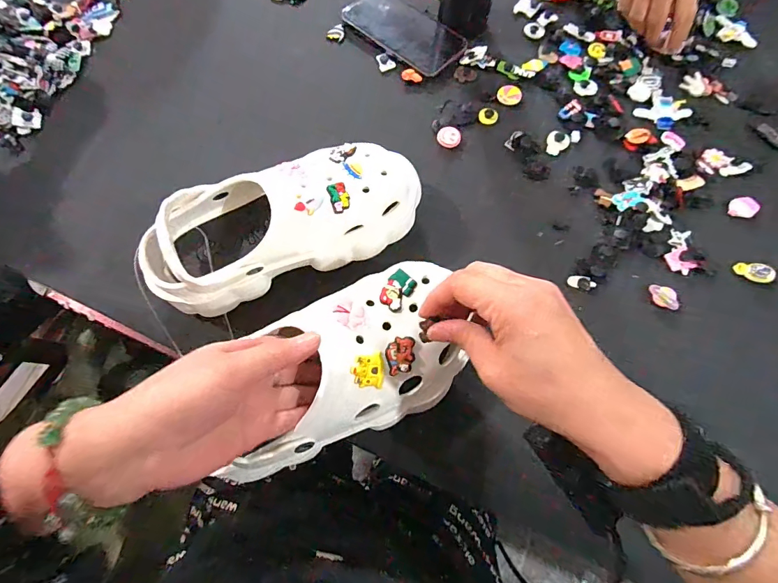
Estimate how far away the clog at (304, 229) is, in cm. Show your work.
Endpoints: (141, 275), (416, 170)
Real size ≈ 28.0 cm
Size in pixels = √((416 - 141)² + (275 - 170)²) = 294 px
Focal length ≈ 410 px
Distance = focal length · real size / size in pixels = 410 · 28.0 / 294 = 39.0 cm
